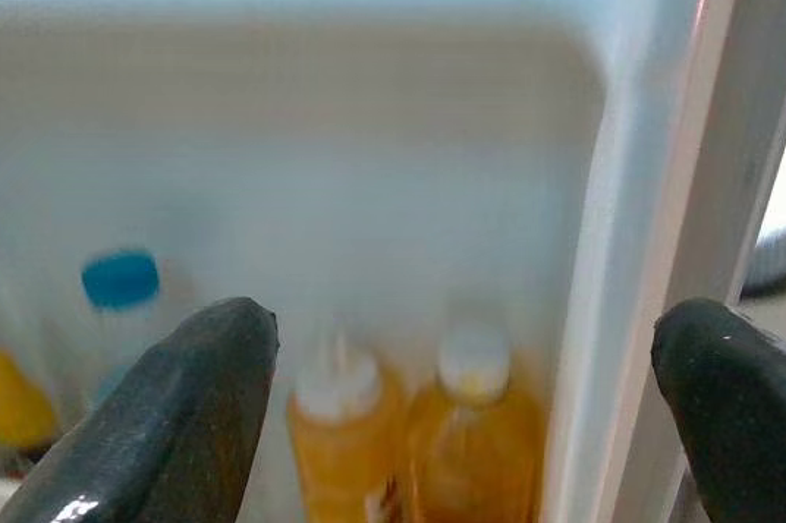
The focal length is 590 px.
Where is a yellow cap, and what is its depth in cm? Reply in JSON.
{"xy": [21, 422], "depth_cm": 31.2}
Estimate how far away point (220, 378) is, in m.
0.074
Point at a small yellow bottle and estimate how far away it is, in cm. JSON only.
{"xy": [346, 400], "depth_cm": 25.7}
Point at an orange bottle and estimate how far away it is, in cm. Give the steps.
Pixel: (474, 449)
Opposite edges: (408, 441), (539, 455)
Apparent size = √((539 - 408)² + (455 - 441)²) = 132 px
Real size ≈ 5.5 cm
Depth = focal length × real size / apparent size = 590 × 5.5 / 132 = 24.6 cm
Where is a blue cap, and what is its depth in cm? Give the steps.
Pixel: (122, 279)
Opposite edges: (84, 289), (155, 271)
Apparent size = √((155 - 84)² + (289 - 271)²) = 73 px
Real size ≈ 3.0 cm
Depth = focal length × real size / apparent size = 590 × 3.0 / 73 = 24.2 cm
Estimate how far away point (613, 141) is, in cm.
13.1
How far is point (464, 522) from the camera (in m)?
0.256
